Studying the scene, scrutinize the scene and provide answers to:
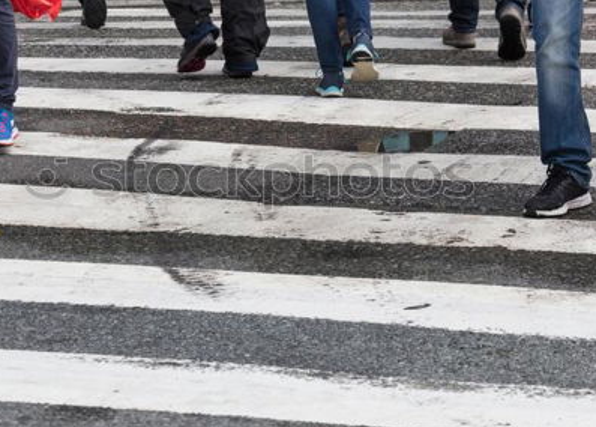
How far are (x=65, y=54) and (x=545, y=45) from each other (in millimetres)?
7832

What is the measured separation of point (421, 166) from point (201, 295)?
3493 millimetres

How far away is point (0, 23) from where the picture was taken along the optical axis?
49.4 feet

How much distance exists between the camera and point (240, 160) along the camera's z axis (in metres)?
14.7

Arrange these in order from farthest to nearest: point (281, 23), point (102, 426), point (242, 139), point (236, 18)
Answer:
point (281, 23), point (236, 18), point (242, 139), point (102, 426)

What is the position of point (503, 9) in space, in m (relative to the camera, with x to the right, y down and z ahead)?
(1.04, -1.02, 18.63)

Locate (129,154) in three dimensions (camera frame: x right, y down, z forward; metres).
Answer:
(-0.69, -0.24, 15.10)

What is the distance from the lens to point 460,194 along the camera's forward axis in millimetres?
13446

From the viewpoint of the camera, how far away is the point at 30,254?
12.1m

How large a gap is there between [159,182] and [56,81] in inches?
183

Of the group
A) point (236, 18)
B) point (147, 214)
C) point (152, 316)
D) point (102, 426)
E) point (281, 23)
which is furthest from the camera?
point (281, 23)

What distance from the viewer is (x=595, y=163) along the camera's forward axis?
46.6ft

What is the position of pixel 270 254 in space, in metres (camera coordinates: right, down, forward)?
(-0.09, 0.13, 11.96)

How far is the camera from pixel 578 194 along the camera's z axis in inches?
507

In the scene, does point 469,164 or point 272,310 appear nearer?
point 272,310

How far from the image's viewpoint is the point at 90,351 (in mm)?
9903

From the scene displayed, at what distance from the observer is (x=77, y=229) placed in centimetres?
1275

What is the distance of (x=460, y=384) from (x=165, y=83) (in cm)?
913

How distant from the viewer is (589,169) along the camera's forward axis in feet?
42.8

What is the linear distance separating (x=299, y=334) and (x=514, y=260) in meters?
1.69

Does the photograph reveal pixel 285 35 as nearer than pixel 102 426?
No

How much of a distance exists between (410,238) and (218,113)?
14.3 feet

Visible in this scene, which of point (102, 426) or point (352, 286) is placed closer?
point (102, 426)
